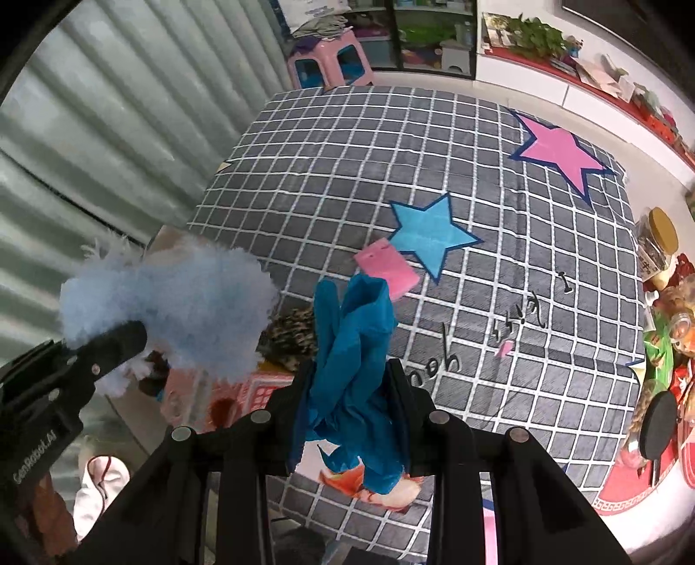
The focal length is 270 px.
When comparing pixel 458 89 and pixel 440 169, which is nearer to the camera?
pixel 440 169

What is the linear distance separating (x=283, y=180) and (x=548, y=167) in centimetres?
44.9

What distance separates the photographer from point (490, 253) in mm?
304

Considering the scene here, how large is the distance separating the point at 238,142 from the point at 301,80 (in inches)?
42.45

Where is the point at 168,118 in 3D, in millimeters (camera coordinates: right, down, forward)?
(-660, -648, 642)

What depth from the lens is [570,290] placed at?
0.869ft

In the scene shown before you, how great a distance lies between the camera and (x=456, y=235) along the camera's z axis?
1.057 feet

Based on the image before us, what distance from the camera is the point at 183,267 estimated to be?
11.8 centimetres

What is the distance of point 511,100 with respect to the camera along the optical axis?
3.400 ft

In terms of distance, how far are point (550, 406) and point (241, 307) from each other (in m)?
0.337

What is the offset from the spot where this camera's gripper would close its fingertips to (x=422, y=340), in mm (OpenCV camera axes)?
(81, 12, 165)

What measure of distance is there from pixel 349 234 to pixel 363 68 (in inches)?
53.64

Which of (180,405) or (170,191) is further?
(170,191)

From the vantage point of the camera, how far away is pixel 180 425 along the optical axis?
167mm

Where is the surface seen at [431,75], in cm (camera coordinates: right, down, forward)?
(48.7, -132.6, 113.9)

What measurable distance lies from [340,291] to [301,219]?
0.427ft

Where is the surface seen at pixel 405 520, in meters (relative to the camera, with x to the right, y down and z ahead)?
(0.064, 0.260, 0.227)

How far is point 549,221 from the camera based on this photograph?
293 millimetres

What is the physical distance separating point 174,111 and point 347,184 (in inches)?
34.08

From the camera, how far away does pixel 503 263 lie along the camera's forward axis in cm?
29.6

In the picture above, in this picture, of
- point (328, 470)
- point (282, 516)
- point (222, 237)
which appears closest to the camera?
point (328, 470)

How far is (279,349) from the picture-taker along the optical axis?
10.97 inches

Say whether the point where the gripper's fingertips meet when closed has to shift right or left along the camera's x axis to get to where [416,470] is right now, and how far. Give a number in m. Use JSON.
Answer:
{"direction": "right", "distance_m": 0.018}

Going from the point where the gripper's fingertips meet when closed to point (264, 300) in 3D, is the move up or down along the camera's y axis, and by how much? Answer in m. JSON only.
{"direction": "up", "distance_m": 0.035}

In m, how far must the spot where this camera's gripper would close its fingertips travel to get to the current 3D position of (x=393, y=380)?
0.036

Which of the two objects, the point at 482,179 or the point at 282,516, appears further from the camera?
the point at 482,179

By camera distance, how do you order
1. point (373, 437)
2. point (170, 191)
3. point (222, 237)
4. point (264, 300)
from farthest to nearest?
1. point (170, 191)
2. point (222, 237)
3. point (264, 300)
4. point (373, 437)
